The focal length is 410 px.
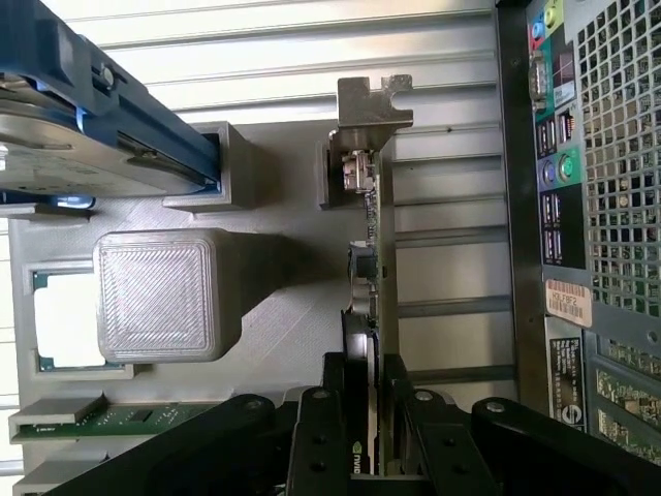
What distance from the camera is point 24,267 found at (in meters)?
0.22

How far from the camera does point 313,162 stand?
0.732 ft

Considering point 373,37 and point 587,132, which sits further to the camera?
point 373,37

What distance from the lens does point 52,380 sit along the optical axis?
0.22 meters

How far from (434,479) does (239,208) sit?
16.2cm

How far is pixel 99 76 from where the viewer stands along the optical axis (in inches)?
3.85

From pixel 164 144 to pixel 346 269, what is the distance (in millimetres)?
119

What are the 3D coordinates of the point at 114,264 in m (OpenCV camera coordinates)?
(-0.045, 0.002, 0.084)

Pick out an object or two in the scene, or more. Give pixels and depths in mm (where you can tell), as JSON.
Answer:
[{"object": "silver bracket", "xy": [369, 102], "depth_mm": 128}, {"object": "gpu", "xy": [376, 239]}, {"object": "memory stick", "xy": [103, 422], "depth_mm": 212}]

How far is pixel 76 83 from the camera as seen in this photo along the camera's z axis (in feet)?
0.29

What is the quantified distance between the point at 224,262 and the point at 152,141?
0.06 meters

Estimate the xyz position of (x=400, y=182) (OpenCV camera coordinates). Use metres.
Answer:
(0.040, -0.040, 0.229)

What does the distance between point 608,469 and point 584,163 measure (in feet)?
0.43

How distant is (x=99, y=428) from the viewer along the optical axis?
8.17 inches

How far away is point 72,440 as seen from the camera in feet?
0.67

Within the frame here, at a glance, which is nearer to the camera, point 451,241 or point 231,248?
point 231,248

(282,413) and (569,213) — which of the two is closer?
(282,413)

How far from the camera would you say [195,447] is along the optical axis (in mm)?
84
